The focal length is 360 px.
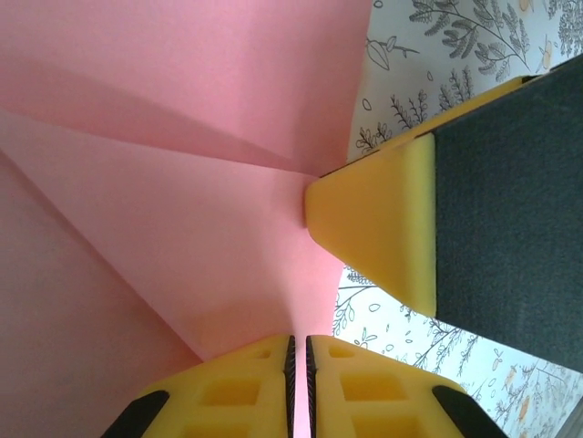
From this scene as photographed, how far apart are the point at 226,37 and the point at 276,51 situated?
14 mm

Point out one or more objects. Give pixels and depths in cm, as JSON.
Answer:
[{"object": "sheet", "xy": [164, 210], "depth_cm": 7.3}]

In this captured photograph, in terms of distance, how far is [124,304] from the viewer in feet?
0.239

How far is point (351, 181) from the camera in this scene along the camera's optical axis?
0.079 meters

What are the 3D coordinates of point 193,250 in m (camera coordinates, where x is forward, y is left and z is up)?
(0.079, 0.022, -0.007)

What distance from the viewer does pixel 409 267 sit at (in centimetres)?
6.9

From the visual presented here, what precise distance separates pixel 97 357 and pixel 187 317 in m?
0.019

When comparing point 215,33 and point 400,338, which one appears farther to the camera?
point 400,338

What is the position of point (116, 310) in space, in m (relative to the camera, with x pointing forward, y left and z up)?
(0.072, 0.036, -0.019)

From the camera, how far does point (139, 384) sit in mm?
78

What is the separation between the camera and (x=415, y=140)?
2.49 inches

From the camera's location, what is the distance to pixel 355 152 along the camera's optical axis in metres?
0.111

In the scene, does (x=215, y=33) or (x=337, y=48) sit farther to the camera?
(x=337, y=48)

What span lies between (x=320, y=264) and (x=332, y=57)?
5.9cm

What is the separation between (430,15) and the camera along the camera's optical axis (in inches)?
4.91

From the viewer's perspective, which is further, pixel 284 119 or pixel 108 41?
pixel 284 119

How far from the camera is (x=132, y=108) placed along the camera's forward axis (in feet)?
0.220
